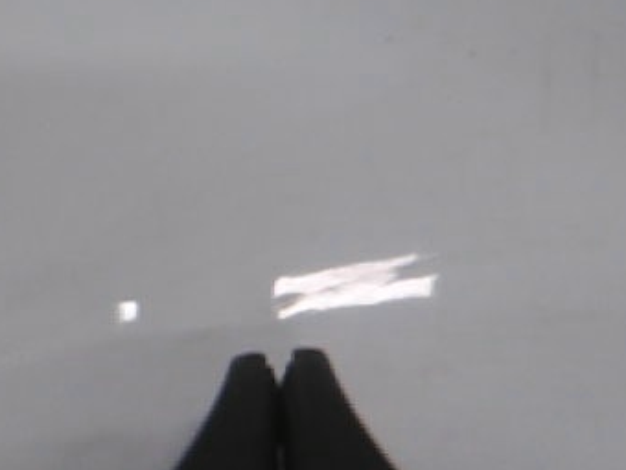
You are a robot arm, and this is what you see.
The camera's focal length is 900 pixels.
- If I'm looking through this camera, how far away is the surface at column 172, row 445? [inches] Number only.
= 6.2
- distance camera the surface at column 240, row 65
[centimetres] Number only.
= 15.7
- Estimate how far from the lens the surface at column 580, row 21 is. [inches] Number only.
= 6.4
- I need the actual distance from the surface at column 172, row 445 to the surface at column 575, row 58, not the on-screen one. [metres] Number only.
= 0.099
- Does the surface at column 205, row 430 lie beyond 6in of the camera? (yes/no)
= no
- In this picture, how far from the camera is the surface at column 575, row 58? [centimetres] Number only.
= 16.3
